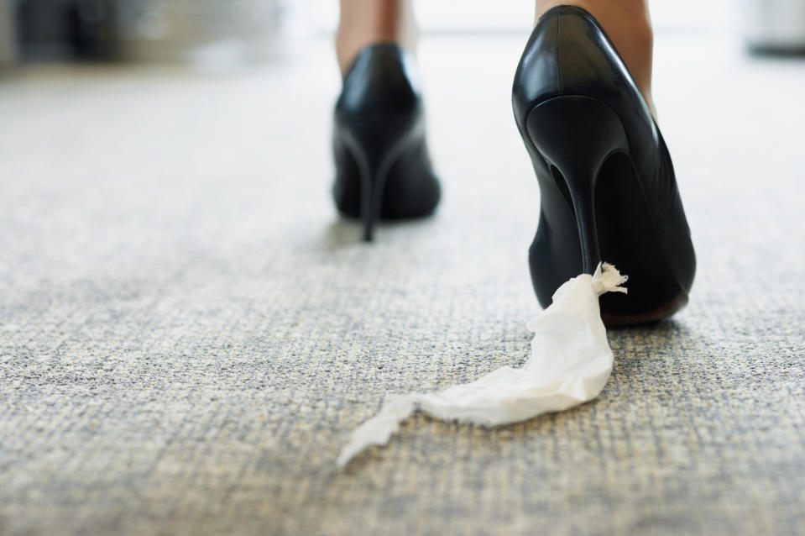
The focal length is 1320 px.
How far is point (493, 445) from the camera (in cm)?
60.4
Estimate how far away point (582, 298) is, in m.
0.68
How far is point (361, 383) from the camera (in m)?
0.67
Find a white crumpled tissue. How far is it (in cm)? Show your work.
Location: (525, 386)
Endpoints: (339, 465), (624, 291)
Apparent size = √((624 - 339)² + (465 - 291)²) = 334 px
Real size ≈ 16.5 cm
Distance from the camera = focal length × real size / apparent size = 1320 × 16.5 / 334 = 65.2 cm
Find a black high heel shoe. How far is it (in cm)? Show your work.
Location: (598, 172)
Endpoints: (550, 11), (645, 321)
Apparent size = √((645 - 550)² + (321 - 11)²) = 324 px
Real size ≈ 17.5 cm
Distance from the camera = focal length × real size / apparent size = 1320 × 17.5 / 324 = 71.3 cm
